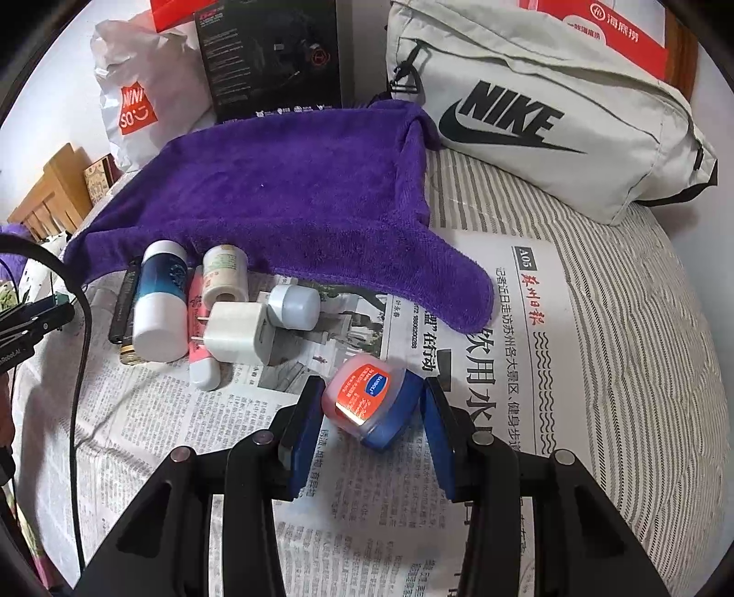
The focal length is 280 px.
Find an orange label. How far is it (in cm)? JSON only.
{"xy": [363, 392], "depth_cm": 10.2}
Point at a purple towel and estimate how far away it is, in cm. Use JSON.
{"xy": [319, 195], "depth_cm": 20.8}
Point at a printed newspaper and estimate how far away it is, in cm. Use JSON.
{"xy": [370, 525], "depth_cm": 8.9}
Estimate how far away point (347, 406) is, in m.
0.101
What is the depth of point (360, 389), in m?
0.103
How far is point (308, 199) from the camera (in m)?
0.205
